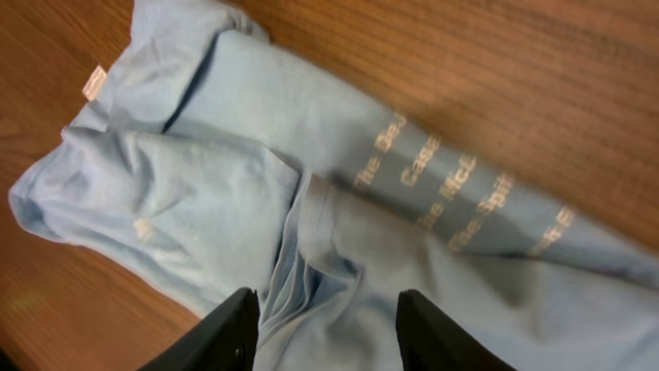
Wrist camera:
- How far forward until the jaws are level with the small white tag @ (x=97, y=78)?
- 18.6 centimeters or so.
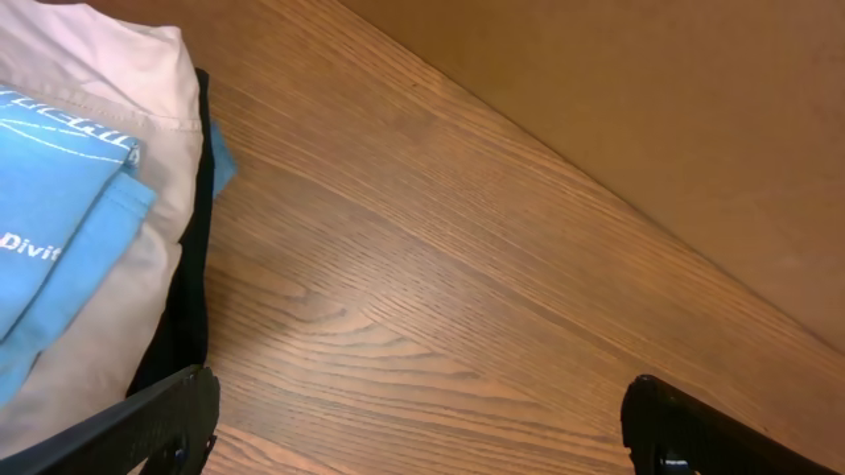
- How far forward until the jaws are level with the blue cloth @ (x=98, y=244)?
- 11.5 centimeters or so.
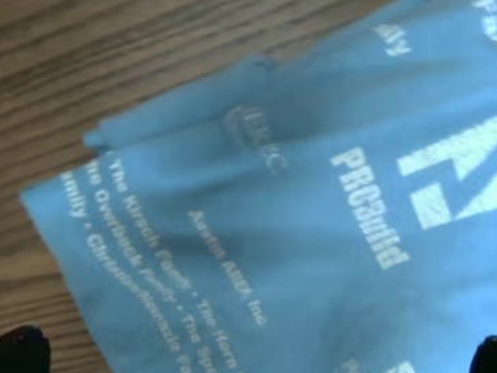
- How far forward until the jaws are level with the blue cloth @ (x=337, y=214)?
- 8.0 centimeters or so.
